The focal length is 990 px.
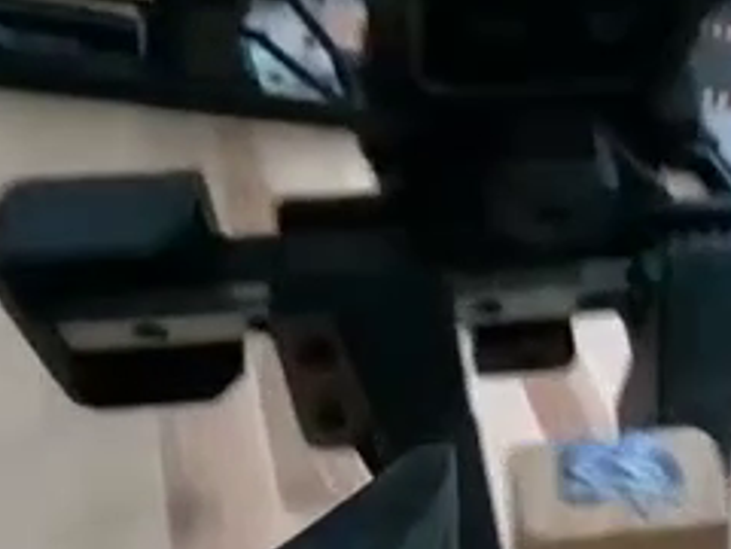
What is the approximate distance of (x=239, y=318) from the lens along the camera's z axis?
7.12 inches

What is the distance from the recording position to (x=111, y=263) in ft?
0.538

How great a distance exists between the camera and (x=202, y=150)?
1.929 ft

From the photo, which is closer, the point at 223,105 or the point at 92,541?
the point at 92,541

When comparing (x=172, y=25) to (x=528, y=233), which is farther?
(x=172, y=25)

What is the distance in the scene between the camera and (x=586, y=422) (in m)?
0.485

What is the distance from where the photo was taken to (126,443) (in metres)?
0.414

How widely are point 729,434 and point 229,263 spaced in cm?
9.0

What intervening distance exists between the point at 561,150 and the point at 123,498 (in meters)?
0.275

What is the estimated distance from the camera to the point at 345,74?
0.655 m

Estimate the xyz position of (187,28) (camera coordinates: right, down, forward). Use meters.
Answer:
(-0.098, -0.140, 0.600)

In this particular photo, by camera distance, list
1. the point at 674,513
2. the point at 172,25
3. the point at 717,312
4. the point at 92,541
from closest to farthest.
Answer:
the point at 674,513 → the point at 717,312 → the point at 92,541 → the point at 172,25

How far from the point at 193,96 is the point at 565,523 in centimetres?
53.4

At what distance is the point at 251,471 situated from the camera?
0.415 m

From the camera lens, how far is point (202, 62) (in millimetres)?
611

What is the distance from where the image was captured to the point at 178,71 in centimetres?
61.1

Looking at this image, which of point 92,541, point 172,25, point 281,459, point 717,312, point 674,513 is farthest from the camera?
point 172,25

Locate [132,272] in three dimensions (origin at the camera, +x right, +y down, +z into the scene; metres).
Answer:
(-0.036, 0.000, 0.167)

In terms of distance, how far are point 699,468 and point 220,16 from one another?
1.733 feet

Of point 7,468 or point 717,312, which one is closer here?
point 717,312

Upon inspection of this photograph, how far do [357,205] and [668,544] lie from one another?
0.085 meters

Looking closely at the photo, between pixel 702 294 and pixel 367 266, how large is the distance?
0.055 meters

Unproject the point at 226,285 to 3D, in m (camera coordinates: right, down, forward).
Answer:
(-0.022, 0.002, 0.174)
